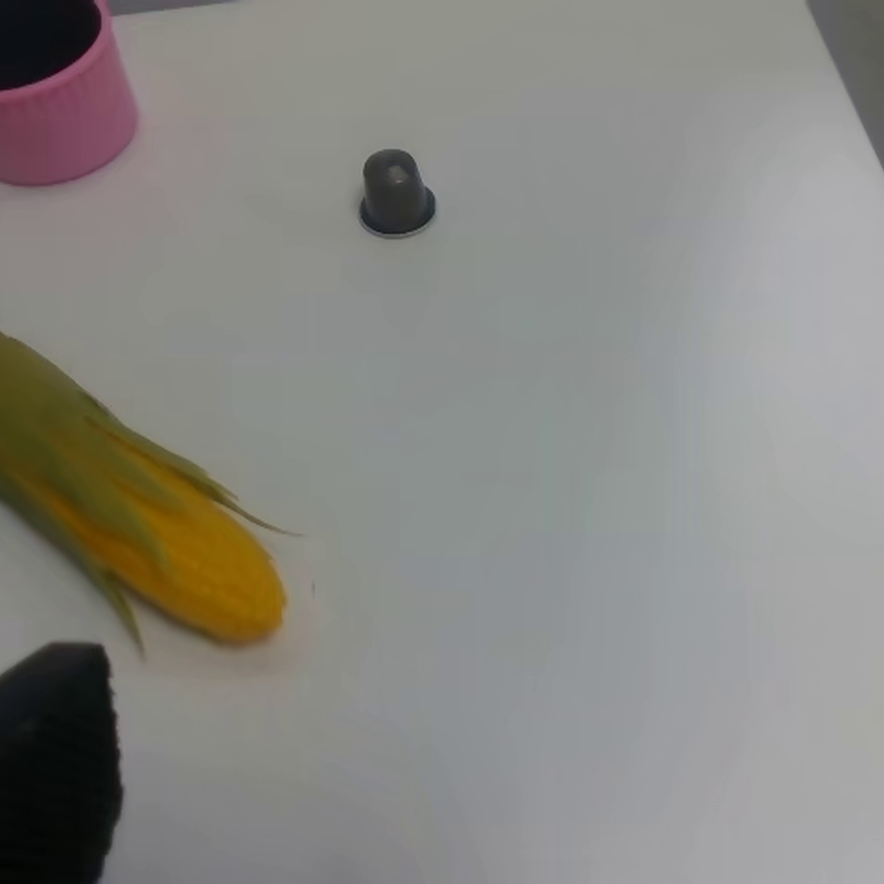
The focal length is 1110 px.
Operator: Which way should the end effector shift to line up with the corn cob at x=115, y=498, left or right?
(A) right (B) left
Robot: B
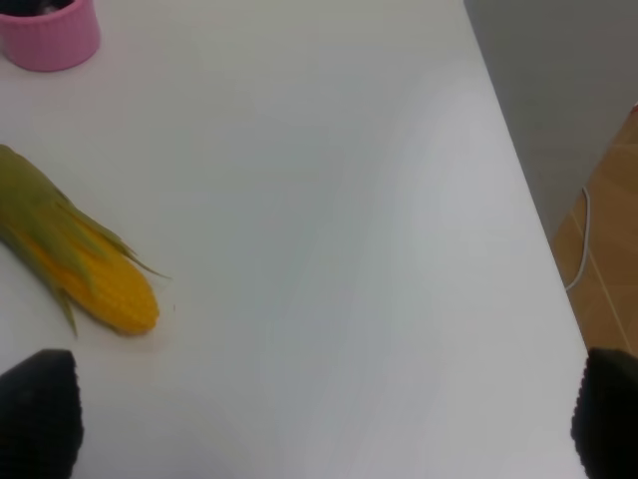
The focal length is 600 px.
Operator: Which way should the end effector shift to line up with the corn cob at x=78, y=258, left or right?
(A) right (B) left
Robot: B
